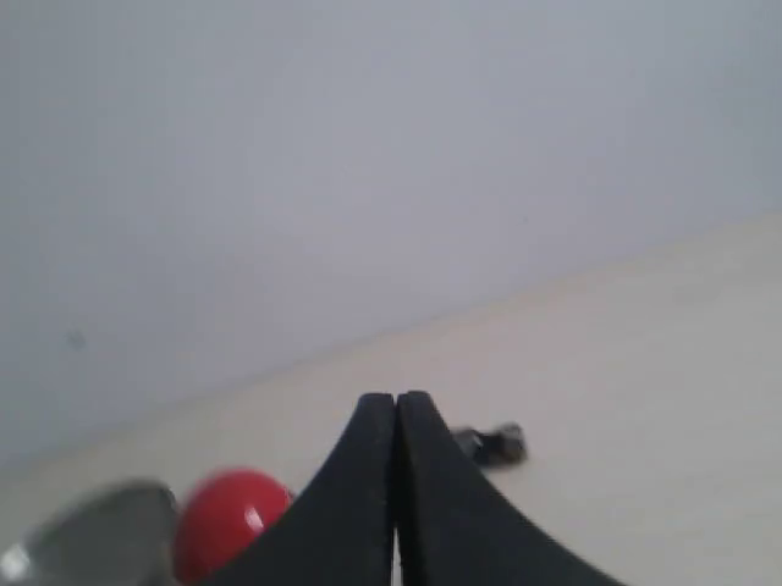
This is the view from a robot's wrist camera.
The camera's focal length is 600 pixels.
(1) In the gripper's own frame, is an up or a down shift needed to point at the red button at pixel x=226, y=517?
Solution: down
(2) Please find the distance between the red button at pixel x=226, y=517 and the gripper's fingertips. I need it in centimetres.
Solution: 35.2 cm
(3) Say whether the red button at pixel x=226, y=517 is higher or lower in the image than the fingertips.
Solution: lower
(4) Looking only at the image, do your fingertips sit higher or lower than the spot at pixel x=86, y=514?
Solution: higher
